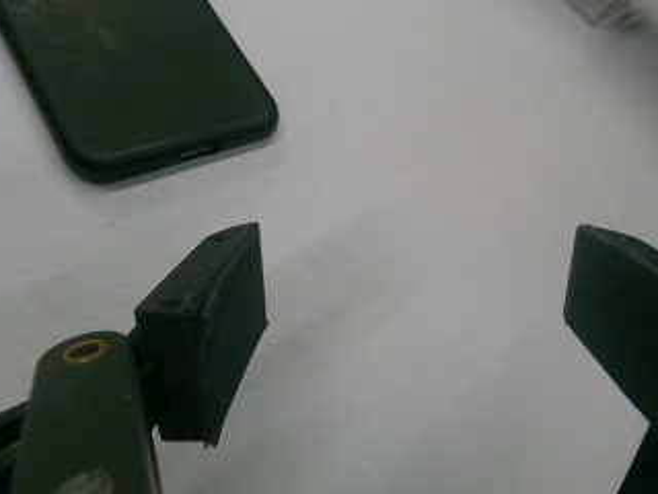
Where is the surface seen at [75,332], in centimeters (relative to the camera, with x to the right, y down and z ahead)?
(-7.3, 2.5, 13.6)

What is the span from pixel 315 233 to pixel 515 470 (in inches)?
4.41

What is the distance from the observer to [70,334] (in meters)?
0.14

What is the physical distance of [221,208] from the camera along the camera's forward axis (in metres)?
0.17

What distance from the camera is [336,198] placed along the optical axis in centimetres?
18.3

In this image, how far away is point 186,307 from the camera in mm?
70

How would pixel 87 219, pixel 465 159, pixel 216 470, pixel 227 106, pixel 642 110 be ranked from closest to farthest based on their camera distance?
pixel 216 470 < pixel 87 219 < pixel 227 106 < pixel 465 159 < pixel 642 110

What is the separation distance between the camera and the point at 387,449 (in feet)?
0.47

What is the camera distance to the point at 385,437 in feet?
0.48

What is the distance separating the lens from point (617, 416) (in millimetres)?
173

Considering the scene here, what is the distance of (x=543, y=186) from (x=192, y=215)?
0.17m

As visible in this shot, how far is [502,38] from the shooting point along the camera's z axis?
27.4cm

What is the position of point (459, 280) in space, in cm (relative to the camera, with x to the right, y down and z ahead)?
(5.4, 1.4, 18.1)

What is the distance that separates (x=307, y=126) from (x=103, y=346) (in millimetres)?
144

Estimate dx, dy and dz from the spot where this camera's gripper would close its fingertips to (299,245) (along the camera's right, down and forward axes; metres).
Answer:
(-0.031, -0.002, 0.058)

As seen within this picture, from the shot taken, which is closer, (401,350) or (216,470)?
(216,470)

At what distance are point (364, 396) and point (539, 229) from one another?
0.12m

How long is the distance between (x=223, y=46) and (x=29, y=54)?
6.7 centimetres

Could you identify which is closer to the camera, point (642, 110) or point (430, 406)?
point (430, 406)

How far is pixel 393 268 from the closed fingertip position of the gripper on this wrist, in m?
0.07

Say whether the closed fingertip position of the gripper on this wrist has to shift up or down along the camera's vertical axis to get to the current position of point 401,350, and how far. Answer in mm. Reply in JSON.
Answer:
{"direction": "down", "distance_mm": 36}

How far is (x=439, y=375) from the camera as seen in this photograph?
0.16 m

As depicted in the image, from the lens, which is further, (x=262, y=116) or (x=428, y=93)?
(x=428, y=93)

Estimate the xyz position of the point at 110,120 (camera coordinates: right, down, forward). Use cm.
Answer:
(-7.4, -4.3, 16.0)

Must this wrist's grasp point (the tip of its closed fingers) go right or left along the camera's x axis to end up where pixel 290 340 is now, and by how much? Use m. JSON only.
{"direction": "left", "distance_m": 0.033}

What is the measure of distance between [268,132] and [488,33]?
17.6 centimetres

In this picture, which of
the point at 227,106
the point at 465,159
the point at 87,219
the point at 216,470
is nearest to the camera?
the point at 216,470
